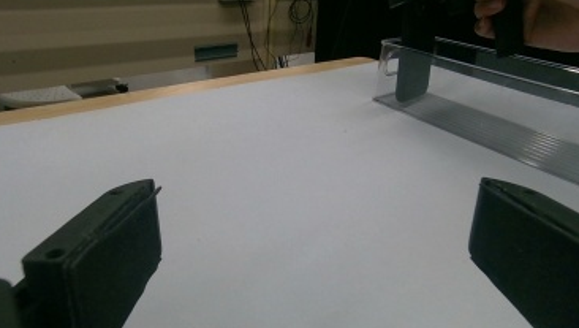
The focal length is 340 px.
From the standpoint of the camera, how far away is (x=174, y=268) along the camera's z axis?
0.192m

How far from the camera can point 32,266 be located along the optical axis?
0.054 meters

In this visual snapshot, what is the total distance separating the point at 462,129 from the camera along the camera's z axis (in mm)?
372

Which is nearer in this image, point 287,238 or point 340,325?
point 340,325

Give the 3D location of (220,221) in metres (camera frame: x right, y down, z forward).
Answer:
(-0.047, 0.039, 0.231)

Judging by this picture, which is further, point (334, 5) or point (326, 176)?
point (334, 5)

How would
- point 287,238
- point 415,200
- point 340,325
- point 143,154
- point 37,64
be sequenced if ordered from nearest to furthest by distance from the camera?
point 340,325 → point 287,238 → point 415,200 → point 143,154 → point 37,64

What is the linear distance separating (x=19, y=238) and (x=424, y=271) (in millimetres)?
247

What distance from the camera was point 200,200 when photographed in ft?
0.814

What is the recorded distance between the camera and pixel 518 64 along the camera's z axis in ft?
1.264

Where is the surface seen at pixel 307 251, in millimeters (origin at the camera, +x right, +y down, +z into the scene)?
(11, 54, 213)

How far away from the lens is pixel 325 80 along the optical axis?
515 mm

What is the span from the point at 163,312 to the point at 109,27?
1.364m

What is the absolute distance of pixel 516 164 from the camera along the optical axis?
331 mm

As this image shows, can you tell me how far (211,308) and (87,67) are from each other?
138.0cm

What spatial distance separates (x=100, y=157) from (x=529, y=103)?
0.388 m

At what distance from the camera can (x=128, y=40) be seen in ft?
4.298

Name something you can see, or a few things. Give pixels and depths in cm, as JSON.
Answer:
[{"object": "rack", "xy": [495, 125], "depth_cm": 34.8}]
